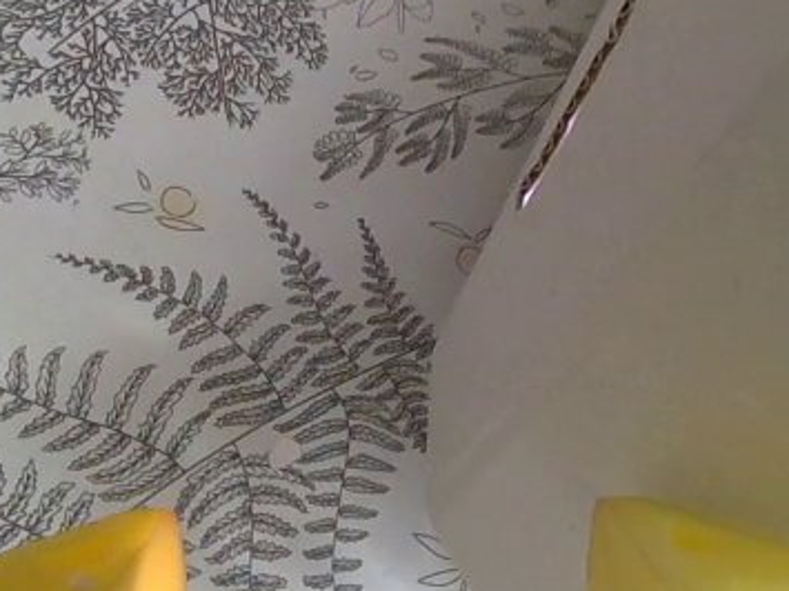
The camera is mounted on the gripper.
Query: Is it true that the part of the paper box near (772, 305) is anywhere but the right half of the image?
Result: no
Query: Would panning the wrist camera slightly left bring the paper box near (772, 305) nearer the image centre?
Result: no
